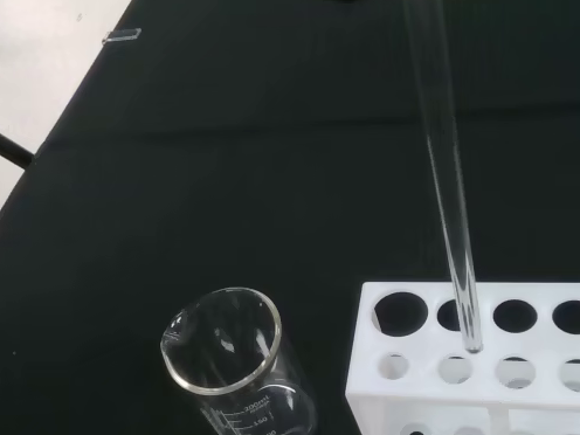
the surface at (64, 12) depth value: 2.696 meters.
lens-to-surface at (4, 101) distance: 2.388 meters.
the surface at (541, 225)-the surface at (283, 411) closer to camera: The surface at (283, 411).
